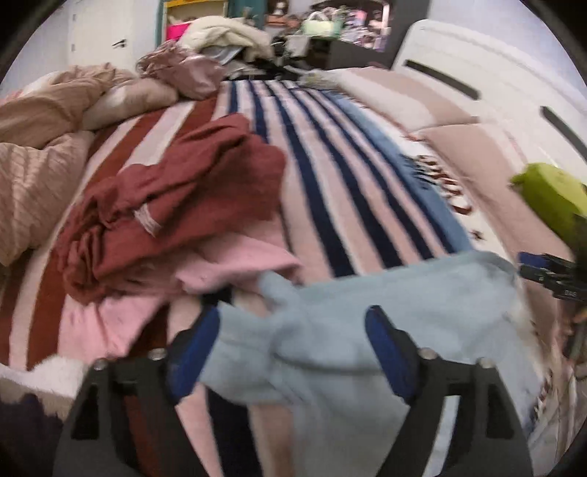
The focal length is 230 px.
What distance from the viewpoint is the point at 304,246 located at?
0.266 m

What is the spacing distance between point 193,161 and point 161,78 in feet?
2.022

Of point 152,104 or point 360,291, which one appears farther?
point 152,104

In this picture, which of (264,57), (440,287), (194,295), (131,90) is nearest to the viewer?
(194,295)

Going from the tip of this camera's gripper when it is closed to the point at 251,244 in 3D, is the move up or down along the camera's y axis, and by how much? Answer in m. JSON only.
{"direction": "up", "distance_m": 0.038}

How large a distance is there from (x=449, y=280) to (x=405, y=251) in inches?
2.98

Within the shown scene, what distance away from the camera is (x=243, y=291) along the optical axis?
0.705 ft

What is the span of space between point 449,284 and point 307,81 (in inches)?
37.63

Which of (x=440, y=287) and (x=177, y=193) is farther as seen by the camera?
(x=440, y=287)

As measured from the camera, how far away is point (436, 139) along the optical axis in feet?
1.697

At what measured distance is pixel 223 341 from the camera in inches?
6.69

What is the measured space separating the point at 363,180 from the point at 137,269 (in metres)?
0.369

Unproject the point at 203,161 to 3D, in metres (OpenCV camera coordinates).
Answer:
(-0.065, -0.064, 0.147)

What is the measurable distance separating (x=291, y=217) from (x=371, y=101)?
0.713 metres

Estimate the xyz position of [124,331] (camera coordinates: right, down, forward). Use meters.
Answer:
(-0.143, 0.070, 0.142)

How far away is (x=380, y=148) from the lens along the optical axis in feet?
1.591

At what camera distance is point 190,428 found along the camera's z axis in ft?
0.404

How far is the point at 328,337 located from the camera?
18.2cm

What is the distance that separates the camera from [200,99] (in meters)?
0.559

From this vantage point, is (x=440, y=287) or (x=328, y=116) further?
(x=328, y=116)

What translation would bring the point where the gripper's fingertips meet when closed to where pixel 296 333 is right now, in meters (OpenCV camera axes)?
(0.003, 0.036, 0.047)

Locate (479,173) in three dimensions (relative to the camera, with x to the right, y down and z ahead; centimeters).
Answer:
(47.4, -19.2, 40.0)

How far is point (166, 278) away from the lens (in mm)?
174

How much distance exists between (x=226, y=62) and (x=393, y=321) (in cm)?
160.0

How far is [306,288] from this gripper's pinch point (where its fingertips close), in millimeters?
96

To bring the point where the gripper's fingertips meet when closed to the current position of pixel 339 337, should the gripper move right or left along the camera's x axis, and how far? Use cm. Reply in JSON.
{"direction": "right", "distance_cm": 4.1}

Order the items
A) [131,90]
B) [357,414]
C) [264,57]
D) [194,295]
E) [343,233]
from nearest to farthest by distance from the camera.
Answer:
[357,414], [194,295], [343,233], [131,90], [264,57]
